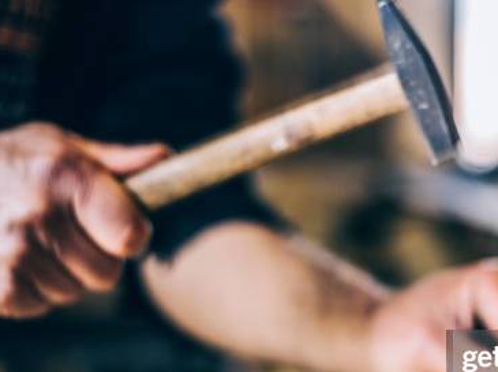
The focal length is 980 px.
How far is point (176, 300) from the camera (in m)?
0.722
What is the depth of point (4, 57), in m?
0.655
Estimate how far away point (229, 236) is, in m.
0.699
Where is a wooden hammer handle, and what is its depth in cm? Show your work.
Position in the image: (270, 138)
Opposite edges: (134, 192), (401, 86)
Size in the image = sqrt((401 - 134)^2 + (192 - 86)^2) = 287 px
Physical size ≈ 16.1 cm
Depth = focal length * physical size / size in the image = 980 * 16.1 / 287 = 55.0 cm
